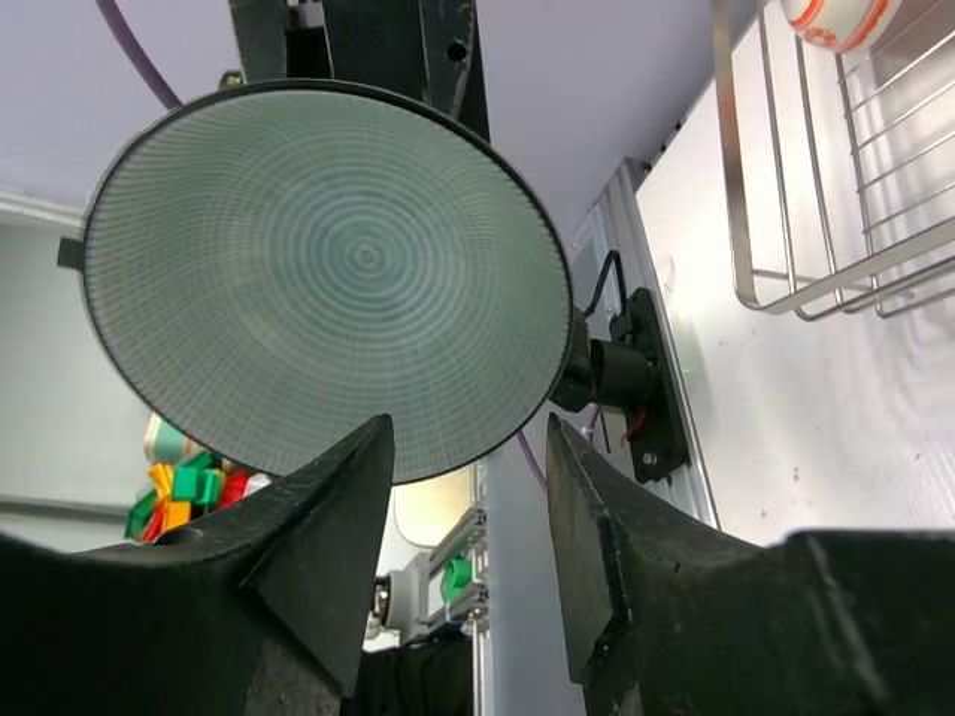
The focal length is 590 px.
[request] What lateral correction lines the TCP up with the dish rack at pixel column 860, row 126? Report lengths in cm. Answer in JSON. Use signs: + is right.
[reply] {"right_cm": 25.8}
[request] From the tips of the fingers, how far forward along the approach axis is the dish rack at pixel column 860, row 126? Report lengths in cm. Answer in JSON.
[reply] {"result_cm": 29.8}
